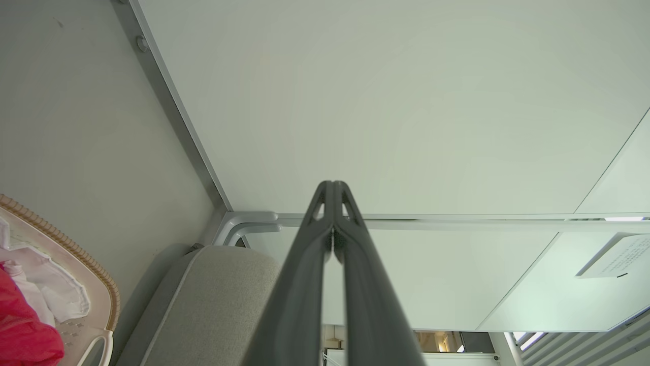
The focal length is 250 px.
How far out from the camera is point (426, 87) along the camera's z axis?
0.596m

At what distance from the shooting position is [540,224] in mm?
810

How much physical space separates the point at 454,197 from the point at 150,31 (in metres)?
0.941

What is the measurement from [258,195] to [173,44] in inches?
18.32

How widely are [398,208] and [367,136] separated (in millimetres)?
285

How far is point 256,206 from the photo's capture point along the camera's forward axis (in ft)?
2.831

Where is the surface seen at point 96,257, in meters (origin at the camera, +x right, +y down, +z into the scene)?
(-0.488, 0.135, 0.502)

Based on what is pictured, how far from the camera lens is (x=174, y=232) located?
751 millimetres

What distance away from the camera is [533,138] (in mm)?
655

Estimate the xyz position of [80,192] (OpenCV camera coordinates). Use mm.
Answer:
(-499, -3, 479)

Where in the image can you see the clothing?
(20, 331)

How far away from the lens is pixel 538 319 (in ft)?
3.780

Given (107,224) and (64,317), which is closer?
(64,317)

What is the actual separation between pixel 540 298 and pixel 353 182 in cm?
102.6

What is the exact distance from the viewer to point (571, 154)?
0.672 m

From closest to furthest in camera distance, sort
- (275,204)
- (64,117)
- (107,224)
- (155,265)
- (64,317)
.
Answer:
(64,317), (64,117), (107,224), (155,265), (275,204)

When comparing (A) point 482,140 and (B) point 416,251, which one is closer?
(A) point 482,140

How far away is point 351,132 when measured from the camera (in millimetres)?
680
